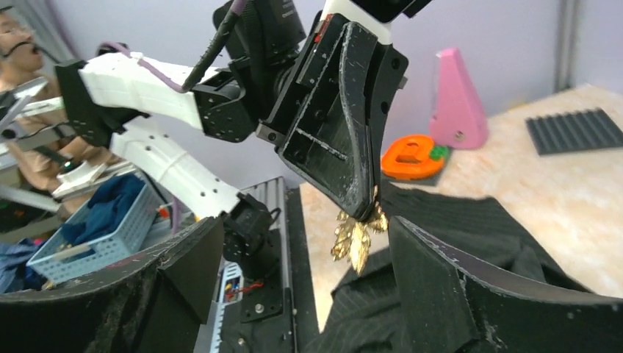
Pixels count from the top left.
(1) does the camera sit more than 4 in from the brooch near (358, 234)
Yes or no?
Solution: yes
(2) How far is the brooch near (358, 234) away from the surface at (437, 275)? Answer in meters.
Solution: 0.071
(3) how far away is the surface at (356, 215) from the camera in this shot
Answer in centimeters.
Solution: 16.2
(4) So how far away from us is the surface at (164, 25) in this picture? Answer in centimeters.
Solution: 63.4
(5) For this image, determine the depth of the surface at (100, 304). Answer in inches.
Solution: 2.5
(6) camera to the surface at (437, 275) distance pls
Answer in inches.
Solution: 3.7
